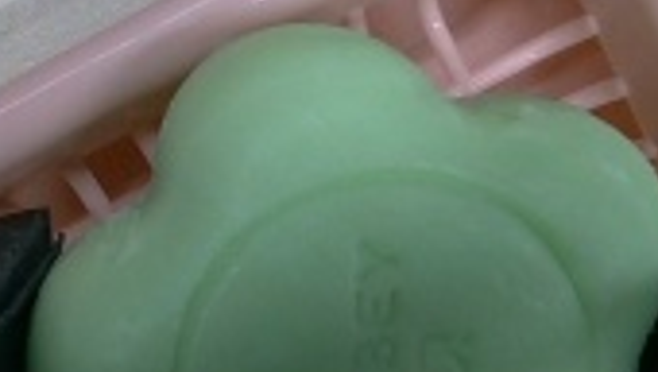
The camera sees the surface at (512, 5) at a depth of 5 in.
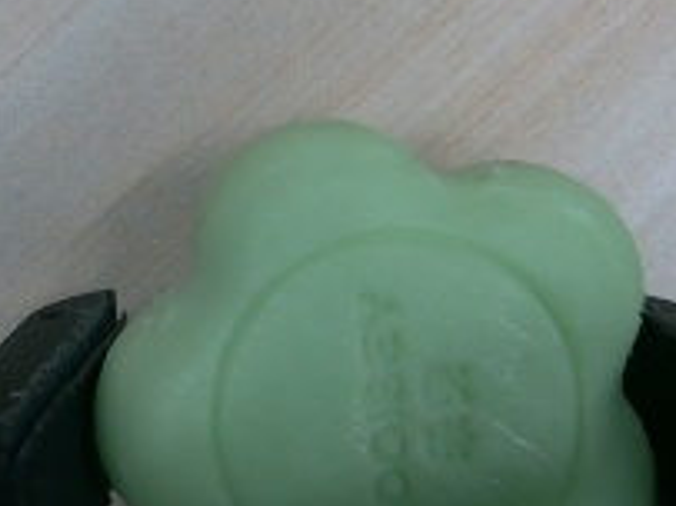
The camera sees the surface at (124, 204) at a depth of 4 in.
